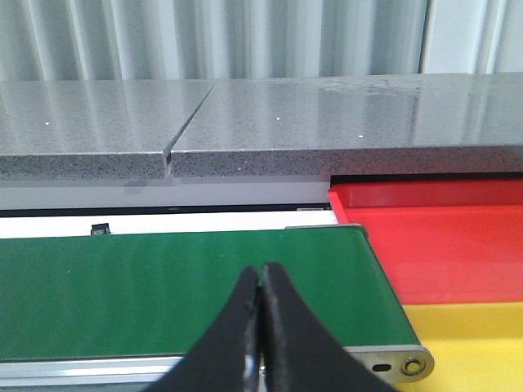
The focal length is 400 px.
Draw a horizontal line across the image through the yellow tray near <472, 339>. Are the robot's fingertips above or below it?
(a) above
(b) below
(a) above
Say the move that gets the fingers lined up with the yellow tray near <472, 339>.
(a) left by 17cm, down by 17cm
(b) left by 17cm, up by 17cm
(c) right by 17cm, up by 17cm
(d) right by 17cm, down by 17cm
(d) right by 17cm, down by 17cm
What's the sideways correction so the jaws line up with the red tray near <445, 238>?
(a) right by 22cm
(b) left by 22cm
(a) right by 22cm
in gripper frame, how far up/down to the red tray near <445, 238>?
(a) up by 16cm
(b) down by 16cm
(b) down by 16cm
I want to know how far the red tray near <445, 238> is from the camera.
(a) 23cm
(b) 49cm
(b) 49cm
